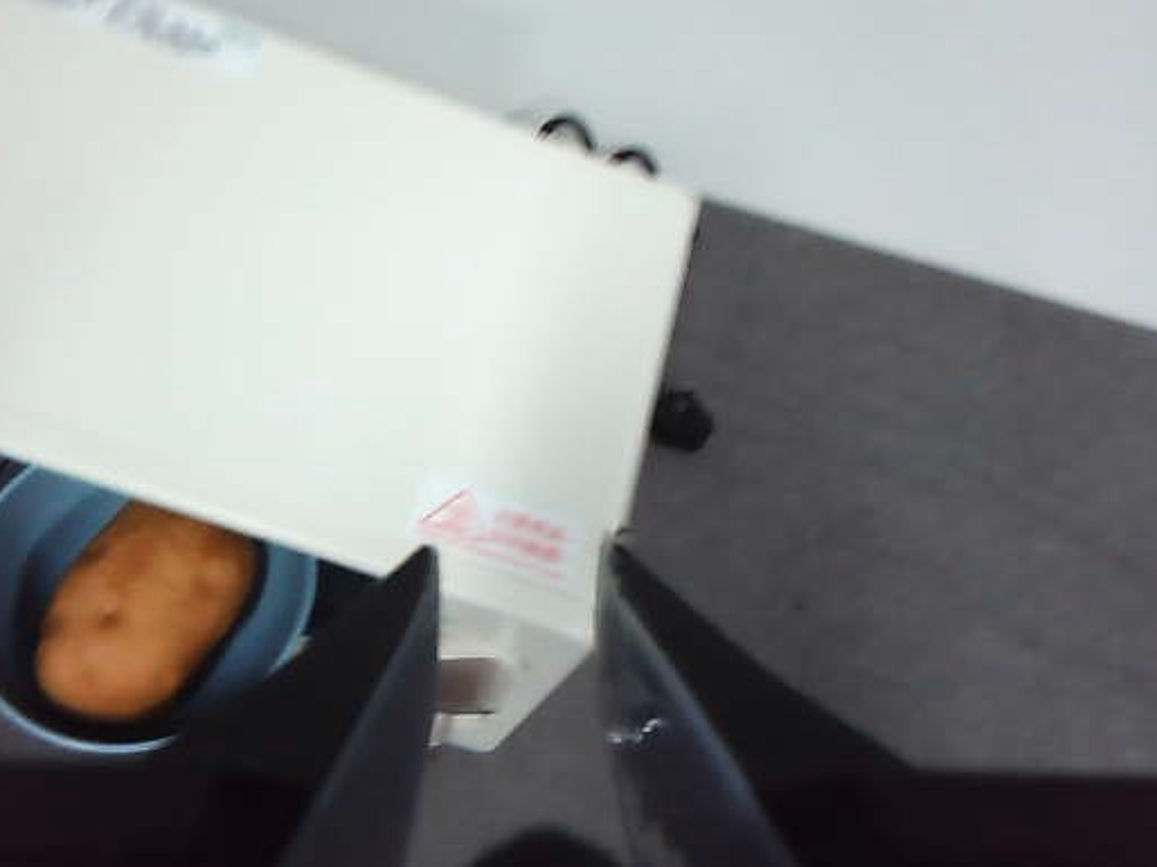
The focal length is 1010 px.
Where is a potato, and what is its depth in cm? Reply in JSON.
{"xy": [136, 613], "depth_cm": 35.5}
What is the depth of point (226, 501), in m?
0.313
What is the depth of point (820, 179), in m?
0.698
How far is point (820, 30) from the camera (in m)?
0.598
